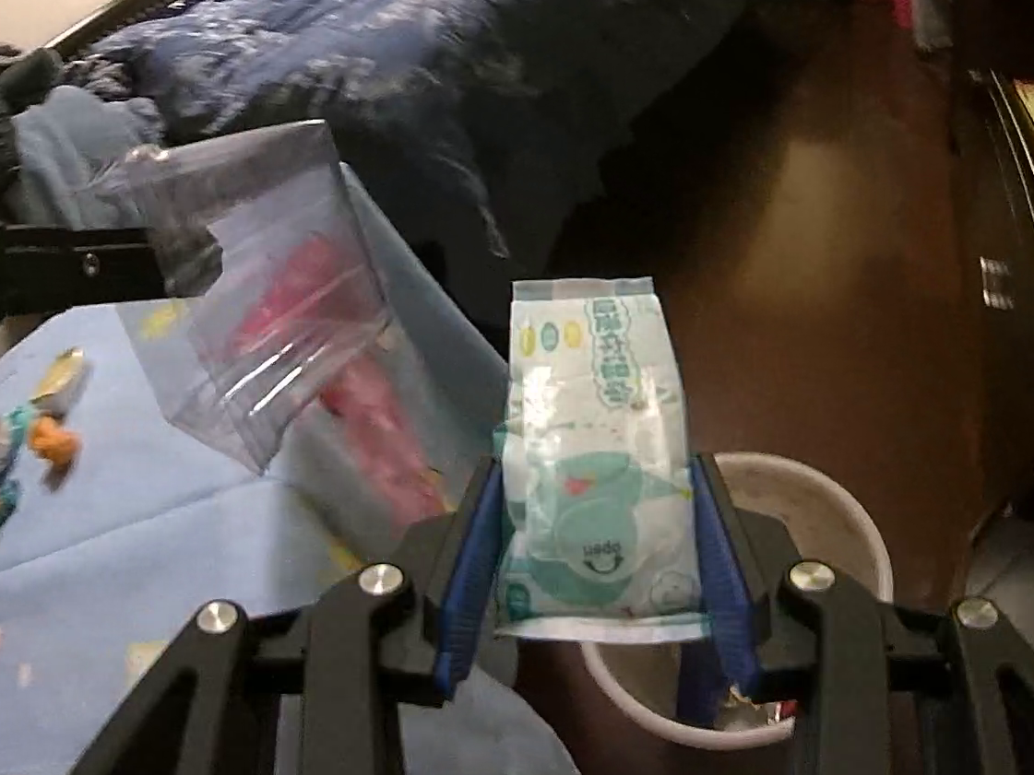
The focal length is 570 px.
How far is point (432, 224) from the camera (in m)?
0.66
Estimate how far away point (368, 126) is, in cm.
55.8
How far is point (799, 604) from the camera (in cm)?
7.2
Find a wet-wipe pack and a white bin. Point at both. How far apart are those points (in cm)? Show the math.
Wet-wipe pack: at (597, 462), depth ≈ 11.7 cm
White bin: at (818, 516), depth ≈ 40.8 cm
Difference across the image ≈ 21.1 cm
Depth difference = 40.8 − 11.7 = 29.1 cm
Total distance = √(difference across the image² + depth difference²) = √(21.1² + 29.1²) = 35.9 cm
